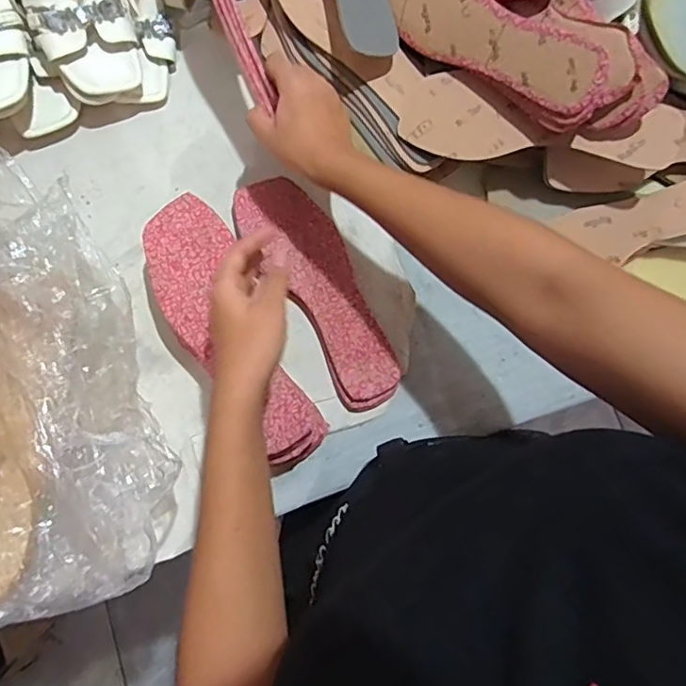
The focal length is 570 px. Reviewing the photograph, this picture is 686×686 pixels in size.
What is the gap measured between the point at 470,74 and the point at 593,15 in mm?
107

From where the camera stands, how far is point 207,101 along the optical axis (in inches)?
23.40

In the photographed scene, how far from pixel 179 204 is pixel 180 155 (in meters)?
0.106

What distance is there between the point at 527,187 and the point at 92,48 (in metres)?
0.471

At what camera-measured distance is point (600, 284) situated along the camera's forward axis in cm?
33.4

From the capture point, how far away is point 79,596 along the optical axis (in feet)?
1.297

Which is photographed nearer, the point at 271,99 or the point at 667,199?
the point at 271,99

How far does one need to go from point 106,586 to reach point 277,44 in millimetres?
508

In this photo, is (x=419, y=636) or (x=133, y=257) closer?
(x=419, y=636)

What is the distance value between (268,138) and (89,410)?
264mm

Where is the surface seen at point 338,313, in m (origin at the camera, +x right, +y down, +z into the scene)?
(-0.005, -0.031, 0.561)

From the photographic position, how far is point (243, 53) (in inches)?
19.00

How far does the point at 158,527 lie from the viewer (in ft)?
1.782

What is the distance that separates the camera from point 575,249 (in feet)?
1.188

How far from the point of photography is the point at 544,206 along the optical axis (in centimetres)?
58.2

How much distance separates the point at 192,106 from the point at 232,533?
1.472 ft

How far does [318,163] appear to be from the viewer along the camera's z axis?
1.492 feet

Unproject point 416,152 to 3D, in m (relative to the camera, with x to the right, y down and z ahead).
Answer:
(0.072, -0.188, 0.542)

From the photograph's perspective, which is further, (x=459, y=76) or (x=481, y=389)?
(x=481, y=389)

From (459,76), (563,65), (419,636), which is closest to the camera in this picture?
(419,636)

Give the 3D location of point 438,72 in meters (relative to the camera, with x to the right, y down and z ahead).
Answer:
(0.092, -0.263, 0.529)

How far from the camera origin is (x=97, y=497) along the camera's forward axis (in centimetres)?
40.0

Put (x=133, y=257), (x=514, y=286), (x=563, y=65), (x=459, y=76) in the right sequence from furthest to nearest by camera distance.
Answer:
(x=133, y=257)
(x=459, y=76)
(x=563, y=65)
(x=514, y=286)
